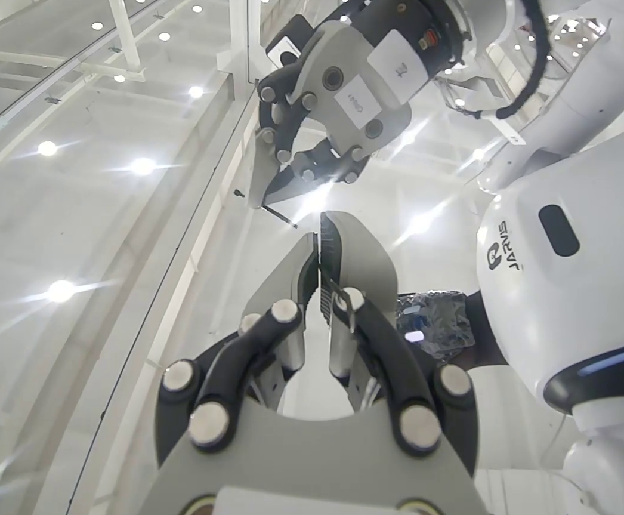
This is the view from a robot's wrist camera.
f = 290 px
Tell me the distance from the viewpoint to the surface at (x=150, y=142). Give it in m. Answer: Its depth is about 3.708 m.
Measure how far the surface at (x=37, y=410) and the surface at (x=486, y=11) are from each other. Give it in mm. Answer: Just about 4644 mm.
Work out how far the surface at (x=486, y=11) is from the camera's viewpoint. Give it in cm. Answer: 12.8 cm, roughly.
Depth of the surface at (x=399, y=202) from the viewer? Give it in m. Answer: About 4.128 m from the camera.
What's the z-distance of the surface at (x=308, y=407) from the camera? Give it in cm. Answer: That's 311.6 cm.
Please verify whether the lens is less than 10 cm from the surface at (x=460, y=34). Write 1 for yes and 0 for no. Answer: 0
